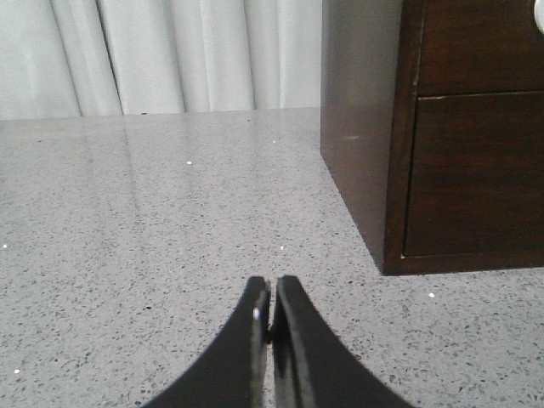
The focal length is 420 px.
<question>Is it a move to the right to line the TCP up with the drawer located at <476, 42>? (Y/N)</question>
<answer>Y</answer>
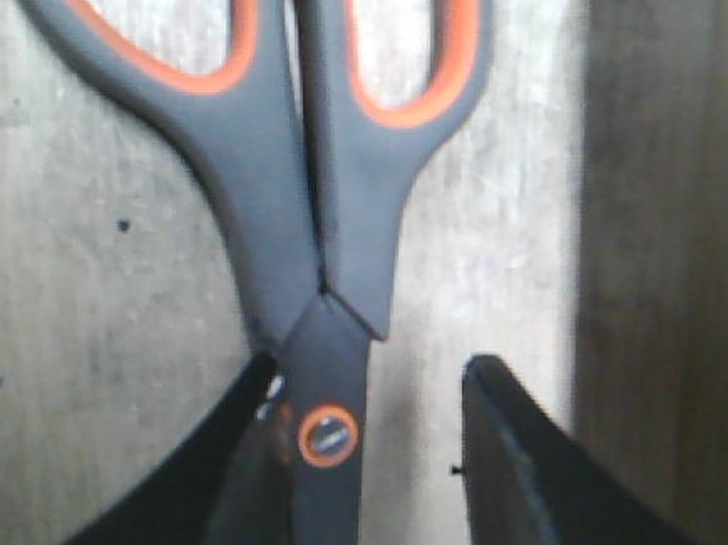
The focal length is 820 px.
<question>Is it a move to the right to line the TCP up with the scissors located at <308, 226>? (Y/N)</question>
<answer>N</answer>
